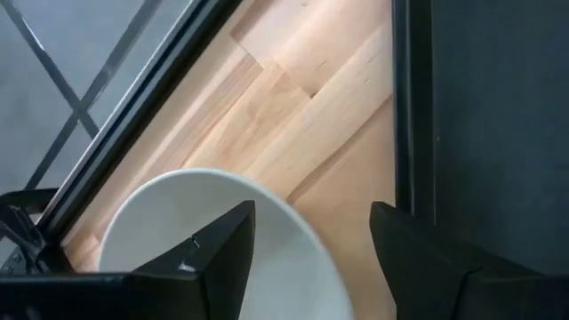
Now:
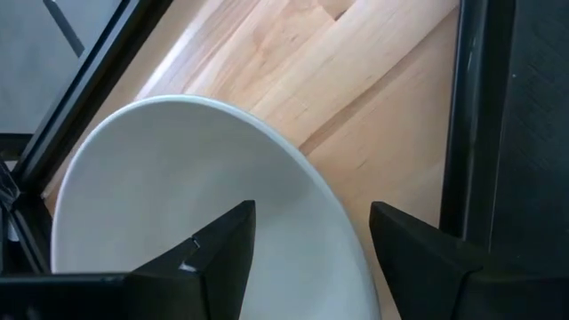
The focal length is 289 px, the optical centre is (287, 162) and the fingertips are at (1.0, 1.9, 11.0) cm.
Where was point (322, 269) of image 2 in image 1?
[312, 295]
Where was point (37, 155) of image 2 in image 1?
[59, 214]
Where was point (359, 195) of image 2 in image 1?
[337, 232]
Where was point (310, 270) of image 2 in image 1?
[303, 296]
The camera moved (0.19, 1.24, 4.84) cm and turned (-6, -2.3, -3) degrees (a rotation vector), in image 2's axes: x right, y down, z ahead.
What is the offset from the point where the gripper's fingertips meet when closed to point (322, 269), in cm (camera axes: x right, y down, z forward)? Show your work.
Same point in image 1: (312, 295)
Lens distortion: small
With the camera's turn undone = (312, 295) rotated by (6, 2.3, 3) degrees = (316, 262)
Parallax in y = 262 - 269 = -7 px, too small to triangulate
Estimated depth ~ 16.3 cm
Right of the camera = (x - centre x) * depth / focal length = (322 - 287) * 16.3 / 289 = 2.0 cm
Down from the camera = (y - centre y) * depth / focal length = (269 - 162) * 16.3 / 289 = 6.0 cm
Offset = (right, down, depth) - fingertips = (2.0, 6.0, 16.3) - (1.0, 1.9, 11.0) = (1.0, 4.1, 5.3) cm
Between the fingers? no
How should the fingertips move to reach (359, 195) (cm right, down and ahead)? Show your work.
Same point in image 1: (337, 232)
Lens distortion: small
With the camera's turn undone = (337, 232) rotated by (6, 2.3, 3) degrees = (345, 204)
Parallax in x = 345 - 359 = -14 px
Pixels from centre = 345 - 287 = 58 px
Depth = (focal length * move right - pixels from centre * move ahead) / parallax = (289 * 0.19 - 58 * 4.84) / (-14) = (54.91 - 280.72) / (-14) = -225.81 / (-14) = 16.1 cm
Right of the camera = (x - centre x) * depth / focal length = (359 - 287) * 16.1 / 289 = 4.0 cm
Down from the camera = (y - centre y) * depth / focal length = (195 - 162) * 16.1 / 289 = 1.8 cm
Offset = (right, down, depth) - fingertips = (4.0, 1.8, 16.1) - (1.0, 1.9, 11.0) = (3.0, -0.1, 5.1) cm
Between the fingers? no
